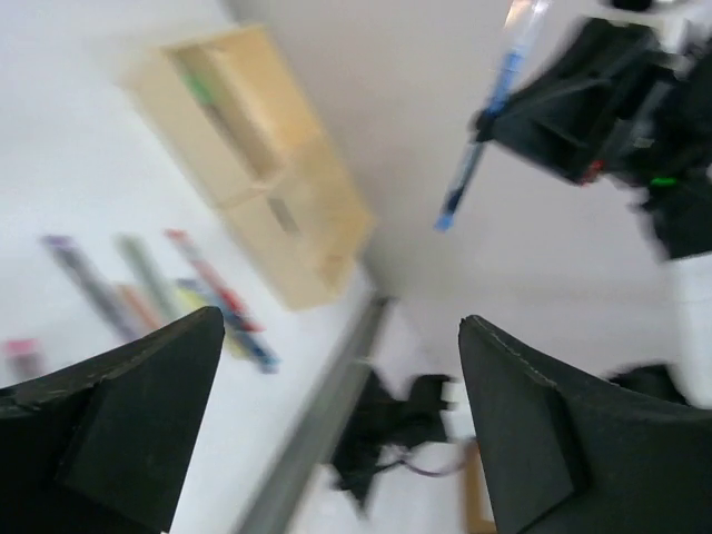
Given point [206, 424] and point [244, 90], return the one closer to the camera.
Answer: Should be point [206, 424].
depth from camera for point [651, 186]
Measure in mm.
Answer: Depth: 354mm.
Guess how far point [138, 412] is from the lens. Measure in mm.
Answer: Point [138, 412] sits about 95mm away.
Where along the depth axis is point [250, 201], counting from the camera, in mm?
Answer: Roughly 507mm from the viewpoint.
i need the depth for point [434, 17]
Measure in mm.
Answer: It's 639mm away.
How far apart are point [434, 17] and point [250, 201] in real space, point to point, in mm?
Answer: The distance is about 400mm.
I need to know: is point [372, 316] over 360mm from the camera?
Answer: yes
